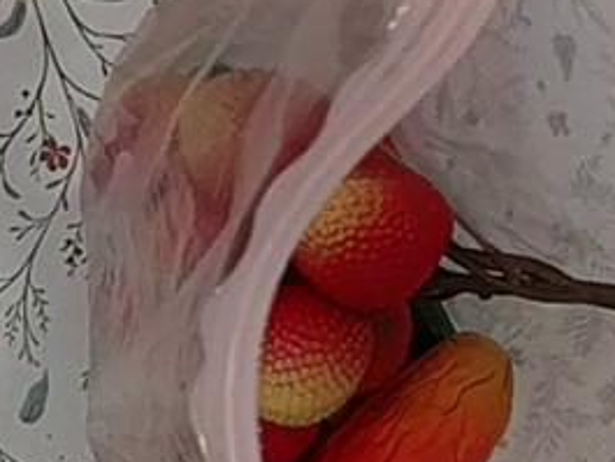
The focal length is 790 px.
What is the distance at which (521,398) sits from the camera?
0.423 metres

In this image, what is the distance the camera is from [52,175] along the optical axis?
0.365 m

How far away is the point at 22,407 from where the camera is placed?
34.8 cm

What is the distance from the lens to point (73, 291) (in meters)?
0.361

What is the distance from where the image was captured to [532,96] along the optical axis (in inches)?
17.39

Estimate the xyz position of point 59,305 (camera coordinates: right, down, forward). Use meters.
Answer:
(-0.116, 0.036, 0.359)

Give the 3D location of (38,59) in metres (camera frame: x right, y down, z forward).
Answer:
(-0.133, -0.083, 0.368)

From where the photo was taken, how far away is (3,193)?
0.357 meters

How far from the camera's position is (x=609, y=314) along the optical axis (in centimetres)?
44.4

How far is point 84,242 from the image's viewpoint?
36.5cm

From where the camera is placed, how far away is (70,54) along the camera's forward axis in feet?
1.227
